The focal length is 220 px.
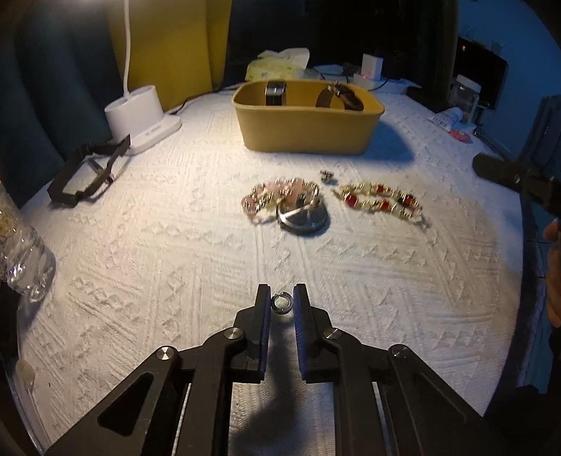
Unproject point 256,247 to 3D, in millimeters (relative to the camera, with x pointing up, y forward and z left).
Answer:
(-13, 156, 17)

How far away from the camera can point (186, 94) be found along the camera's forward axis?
0.352 meters

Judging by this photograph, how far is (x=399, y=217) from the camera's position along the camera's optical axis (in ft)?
0.569

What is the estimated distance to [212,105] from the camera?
0.338 meters

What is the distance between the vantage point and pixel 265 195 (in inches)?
7.07

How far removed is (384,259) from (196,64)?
0.436 metres

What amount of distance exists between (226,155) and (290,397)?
228 millimetres

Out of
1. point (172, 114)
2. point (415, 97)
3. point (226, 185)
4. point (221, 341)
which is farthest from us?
point (415, 97)

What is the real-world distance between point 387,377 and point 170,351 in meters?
0.072

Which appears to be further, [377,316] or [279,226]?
[279,226]

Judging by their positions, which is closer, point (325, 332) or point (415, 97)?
point (325, 332)

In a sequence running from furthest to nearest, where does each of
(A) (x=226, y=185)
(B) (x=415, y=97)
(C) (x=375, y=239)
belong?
(B) (x=415, y=97)
(A) (x=226, y=185)
(C) (x=375, y=239)

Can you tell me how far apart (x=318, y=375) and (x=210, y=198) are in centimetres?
16.4

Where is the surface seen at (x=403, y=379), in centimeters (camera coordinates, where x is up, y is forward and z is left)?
(-4.4, 4.7, -3.6)

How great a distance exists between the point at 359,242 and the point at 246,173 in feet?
0.398

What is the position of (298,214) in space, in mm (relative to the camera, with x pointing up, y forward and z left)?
(10, 167, -14)

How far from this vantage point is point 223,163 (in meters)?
0.221

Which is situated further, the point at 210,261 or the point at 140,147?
the point at 140,147

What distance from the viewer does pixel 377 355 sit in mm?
62

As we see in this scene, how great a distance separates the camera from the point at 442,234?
0.161 meters

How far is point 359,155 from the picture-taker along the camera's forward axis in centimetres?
23.0

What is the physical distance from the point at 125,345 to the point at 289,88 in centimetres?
32.9

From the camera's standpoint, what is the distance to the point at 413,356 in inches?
2.18
